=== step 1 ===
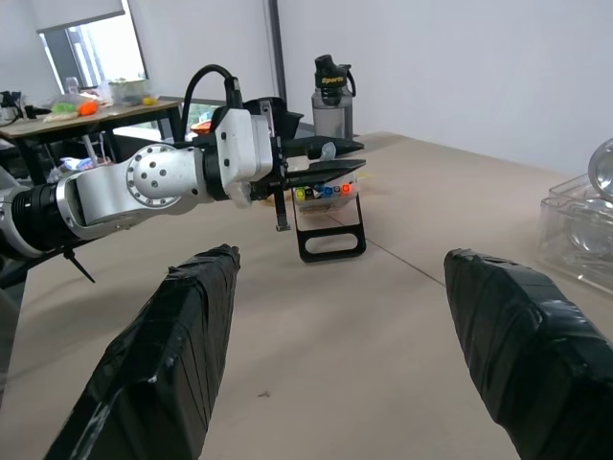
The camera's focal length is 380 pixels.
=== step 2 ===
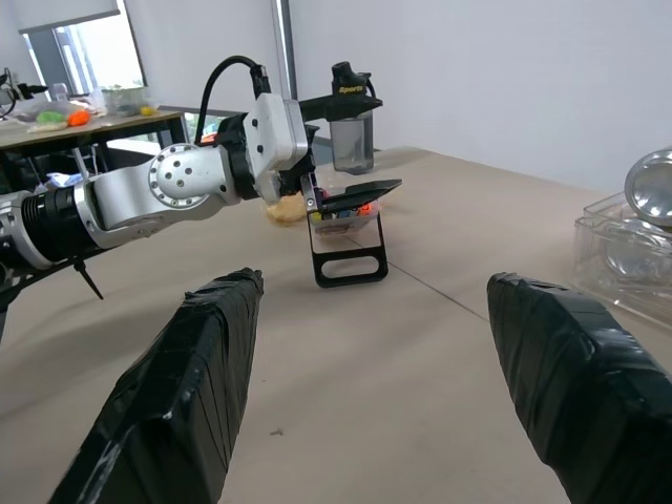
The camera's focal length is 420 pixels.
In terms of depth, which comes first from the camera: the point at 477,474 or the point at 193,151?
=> The point at 477,474 sits closer.
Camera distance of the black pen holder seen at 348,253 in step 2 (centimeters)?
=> Roughly 42.0 cm from the viewpoint.
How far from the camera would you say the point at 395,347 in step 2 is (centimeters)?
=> About 33.9 cm from the camera.
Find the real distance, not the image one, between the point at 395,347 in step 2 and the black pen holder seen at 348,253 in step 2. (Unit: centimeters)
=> My estimate is 11.7 cm.
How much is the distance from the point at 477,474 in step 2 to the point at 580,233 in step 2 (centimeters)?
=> I'd say 24.1 cm.
